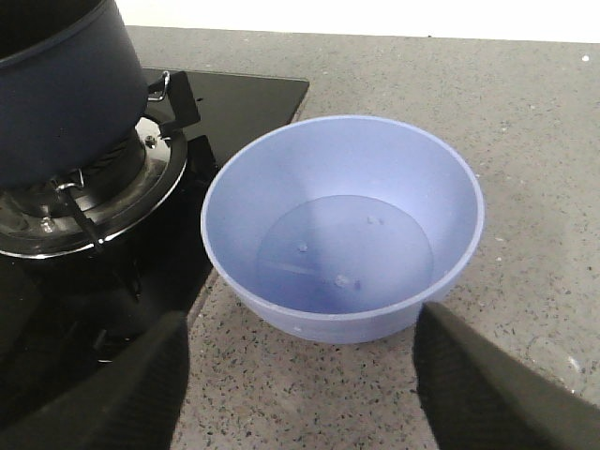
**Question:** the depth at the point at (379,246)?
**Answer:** 303 mm.

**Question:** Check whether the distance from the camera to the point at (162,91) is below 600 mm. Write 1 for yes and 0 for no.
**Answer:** 1

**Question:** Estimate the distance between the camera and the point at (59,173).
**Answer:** 300 mm.

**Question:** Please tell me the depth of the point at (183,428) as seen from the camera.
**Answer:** 248 mm.

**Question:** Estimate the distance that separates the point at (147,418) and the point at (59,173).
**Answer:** 258 mm.

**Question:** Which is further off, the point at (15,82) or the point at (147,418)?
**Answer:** The point at (15,82).

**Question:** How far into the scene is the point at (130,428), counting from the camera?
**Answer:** 78 mm.

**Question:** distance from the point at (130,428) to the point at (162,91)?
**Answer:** 333 mm.

